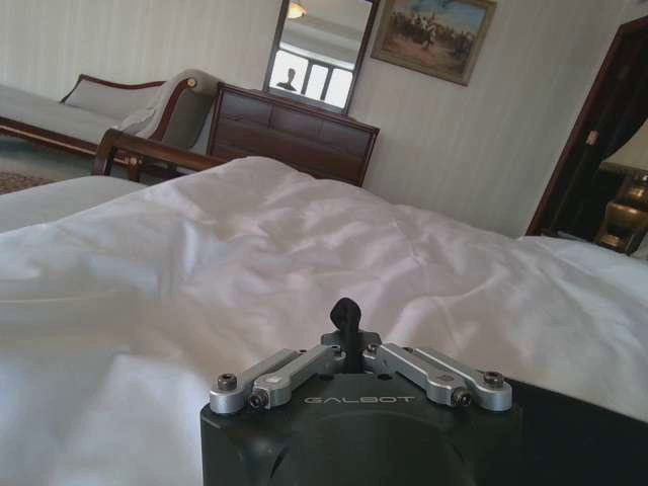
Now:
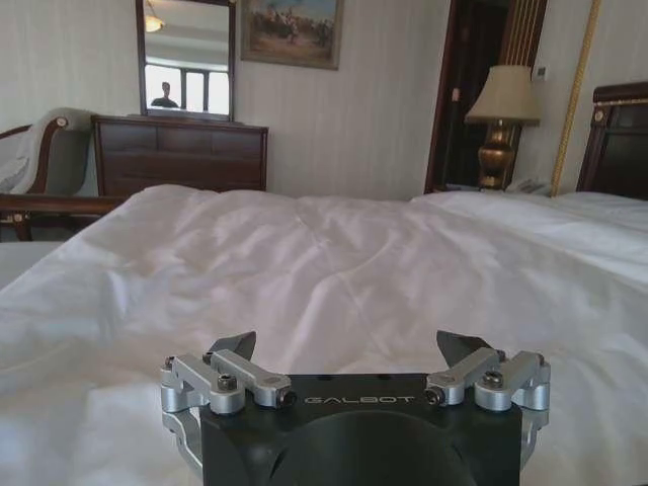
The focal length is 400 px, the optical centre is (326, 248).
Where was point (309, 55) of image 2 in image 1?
[440, 65]
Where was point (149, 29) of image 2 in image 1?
[290, 16]
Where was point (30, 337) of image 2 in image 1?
[81, 270]
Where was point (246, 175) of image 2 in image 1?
[345, 171]
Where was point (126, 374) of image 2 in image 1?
[168, 344]
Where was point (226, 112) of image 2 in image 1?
[341, 106]
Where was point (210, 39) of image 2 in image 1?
[344, 36]
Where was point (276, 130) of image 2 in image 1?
[387, 133]
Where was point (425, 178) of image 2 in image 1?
[531, 219]
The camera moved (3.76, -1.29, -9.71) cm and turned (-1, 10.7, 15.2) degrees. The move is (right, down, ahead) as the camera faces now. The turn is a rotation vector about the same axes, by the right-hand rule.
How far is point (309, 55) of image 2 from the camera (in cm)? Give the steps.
Same point in image 1: (440, 65)
Lens distortion: small
With the camera's turn undone = (440, 65) rotated by (1, -10.7, -15.2) degrees = (313, 48)
Disparity in y = 48 - 55 = -7 px, too small to triangulate
Depth ~ 326.3 cm
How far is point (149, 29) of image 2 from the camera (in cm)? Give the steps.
Same point in image 1: (290, 16)
Lens distortion: small
With the camera's turn undone = (290, 16) rotated by (1, -10.7, -15.2) degrees = (147, 24)
Disparity in y = 24 - 29 = -5 px, too small to triangulate
Depth ~ 290.2 cm
